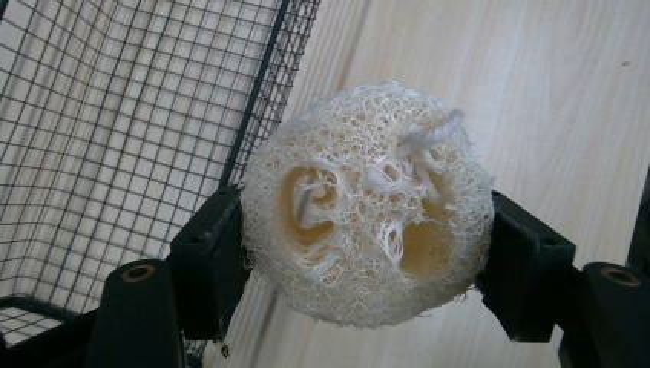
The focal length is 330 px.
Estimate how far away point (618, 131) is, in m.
0.228
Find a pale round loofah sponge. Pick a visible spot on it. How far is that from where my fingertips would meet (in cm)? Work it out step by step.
Where the fingertips would meet: at (353, 206), depth ≈ 11.4 cm
Pale round loofah sponge: at (367, 197), depth ≈ 7.8 cm
Ahead = object depth − fingertip depth = 7.8 − 11.4 = -3.6 cm
Right of the fingertips ≈ 0.0 cm
Down from the fingertips ≈ -0.4 cm
Straight-line distance = √(ahead² + right² + down²) = √((-3.6)² + 0.0² + (-0.4)²) = 3.6 cm
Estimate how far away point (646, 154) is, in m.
0.227
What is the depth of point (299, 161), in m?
0.079
